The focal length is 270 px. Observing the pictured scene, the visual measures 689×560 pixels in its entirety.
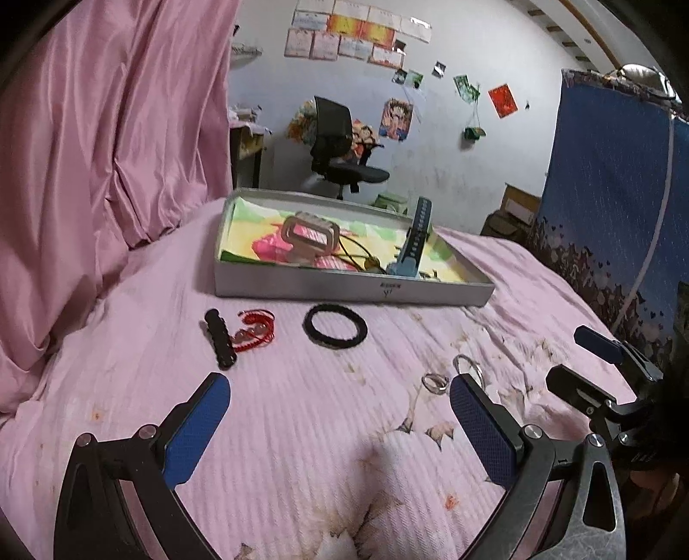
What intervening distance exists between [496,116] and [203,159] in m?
2.615

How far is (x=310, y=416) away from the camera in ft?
0.434

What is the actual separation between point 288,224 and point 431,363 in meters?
0.200

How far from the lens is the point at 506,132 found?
189.3 centimetres

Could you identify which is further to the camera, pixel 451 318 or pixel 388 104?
pixel 388 104

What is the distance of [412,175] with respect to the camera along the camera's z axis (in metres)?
2.103

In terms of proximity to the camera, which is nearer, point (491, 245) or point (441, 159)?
point (491, 245)

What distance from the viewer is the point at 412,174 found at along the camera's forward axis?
6.888ft

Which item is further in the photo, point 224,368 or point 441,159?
point 441,159

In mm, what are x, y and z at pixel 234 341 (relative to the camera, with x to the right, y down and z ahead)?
(-72, 28, 169)

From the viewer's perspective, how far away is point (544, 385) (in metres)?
0.215

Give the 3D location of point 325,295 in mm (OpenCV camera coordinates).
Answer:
(-14, -4, 244)

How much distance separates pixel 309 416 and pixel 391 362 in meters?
0.082

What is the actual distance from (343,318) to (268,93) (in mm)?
2105

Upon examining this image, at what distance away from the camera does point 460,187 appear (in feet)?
7.276

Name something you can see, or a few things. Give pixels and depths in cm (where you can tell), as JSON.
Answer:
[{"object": "blue patterned cloth", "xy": [612, 181]}, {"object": "office chair", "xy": [340, 147]}, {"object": "shallow grey box", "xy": [302, 287], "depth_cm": 23.1}, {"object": "blue watch", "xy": [409, 250], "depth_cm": 27.6}, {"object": "black bracelet", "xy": [335, 325]}, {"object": "clear bangle", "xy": [468, 366]}]

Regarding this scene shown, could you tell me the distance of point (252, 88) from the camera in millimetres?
1451

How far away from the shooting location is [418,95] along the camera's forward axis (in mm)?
1668
